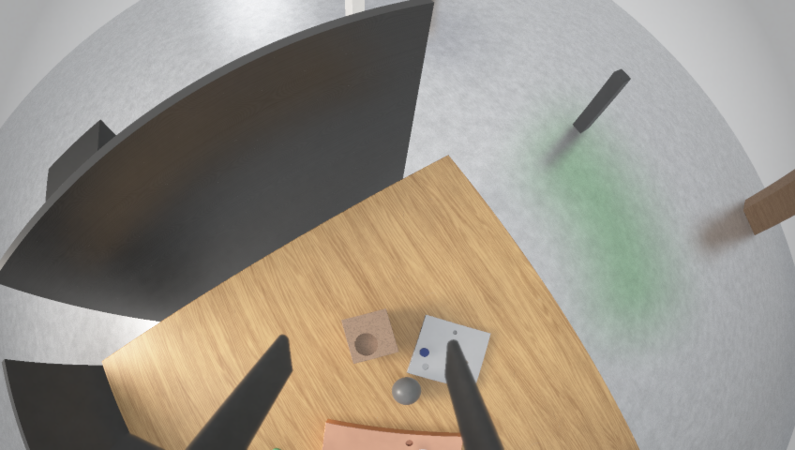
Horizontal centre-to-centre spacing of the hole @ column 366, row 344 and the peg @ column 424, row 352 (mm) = 86
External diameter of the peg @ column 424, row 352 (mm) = 14
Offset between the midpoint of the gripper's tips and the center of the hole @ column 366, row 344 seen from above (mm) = 10
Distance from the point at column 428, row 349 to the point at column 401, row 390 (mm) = 79
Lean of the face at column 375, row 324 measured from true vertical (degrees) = 90
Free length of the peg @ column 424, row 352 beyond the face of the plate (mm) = 9
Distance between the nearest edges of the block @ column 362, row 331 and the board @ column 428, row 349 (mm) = 26
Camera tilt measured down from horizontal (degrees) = 69
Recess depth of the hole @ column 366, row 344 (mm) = 9
